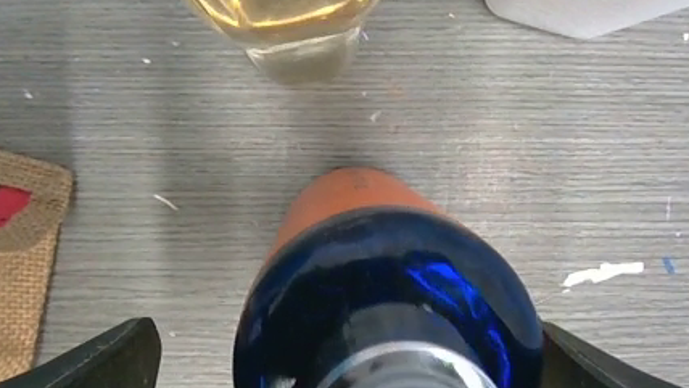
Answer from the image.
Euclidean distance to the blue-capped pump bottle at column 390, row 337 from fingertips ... 0.057 m
